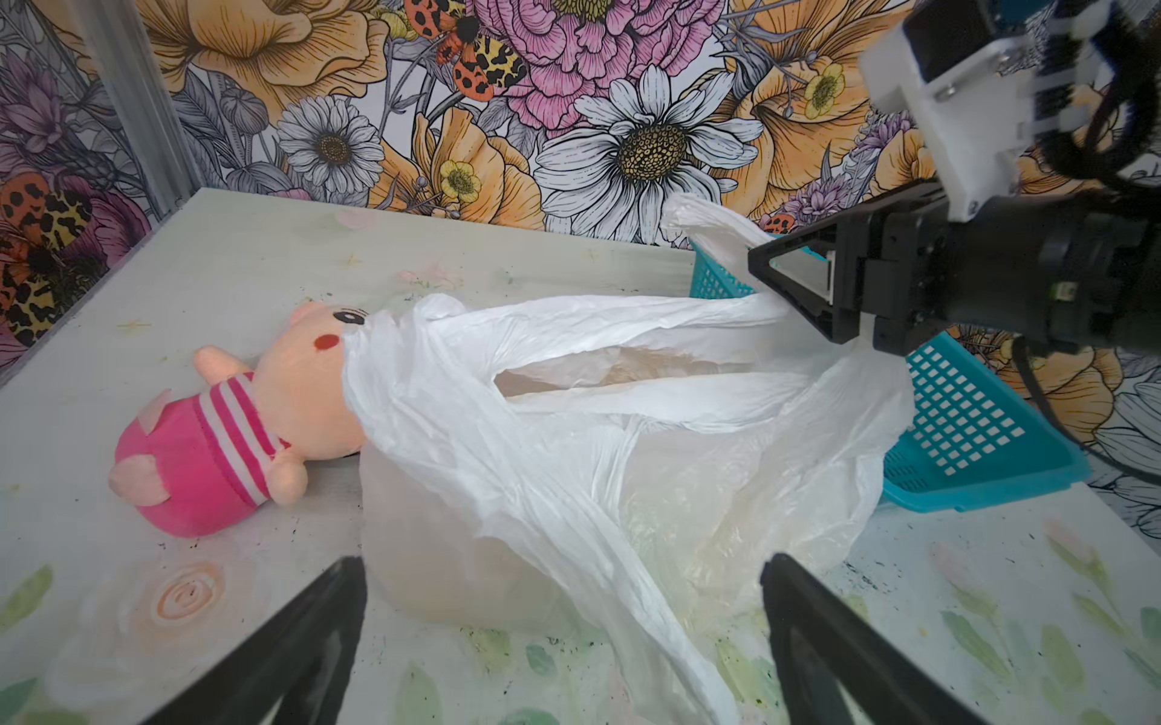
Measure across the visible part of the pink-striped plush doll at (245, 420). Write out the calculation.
True span: about 11.8 cm
Opposite edges: (215, 347), (281, 504)
Span in pixels = sqrt((281 - 215)^2 + (504 - 347)^2) = 170 px
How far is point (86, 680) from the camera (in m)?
0.213
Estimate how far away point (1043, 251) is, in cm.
16.0
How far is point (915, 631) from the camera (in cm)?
32.3
